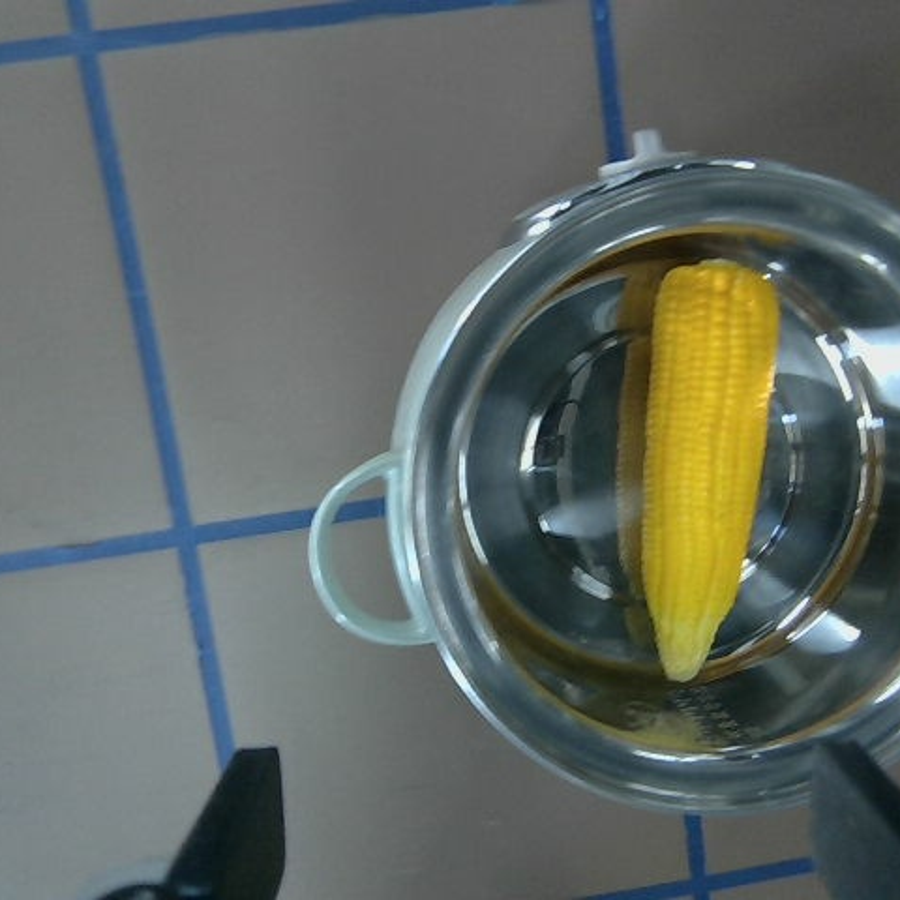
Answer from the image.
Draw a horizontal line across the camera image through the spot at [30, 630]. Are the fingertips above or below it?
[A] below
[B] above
A
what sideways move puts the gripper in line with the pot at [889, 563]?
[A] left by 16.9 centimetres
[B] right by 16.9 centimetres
B
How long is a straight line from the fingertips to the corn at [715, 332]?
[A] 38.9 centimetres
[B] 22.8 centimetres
B
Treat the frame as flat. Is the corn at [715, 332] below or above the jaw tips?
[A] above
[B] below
A
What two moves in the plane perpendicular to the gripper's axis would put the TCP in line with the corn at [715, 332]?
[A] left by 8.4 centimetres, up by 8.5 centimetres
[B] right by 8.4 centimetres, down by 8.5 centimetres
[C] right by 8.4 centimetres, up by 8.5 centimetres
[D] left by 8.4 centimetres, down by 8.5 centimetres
C
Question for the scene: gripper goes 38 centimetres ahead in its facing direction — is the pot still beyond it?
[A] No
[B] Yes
A
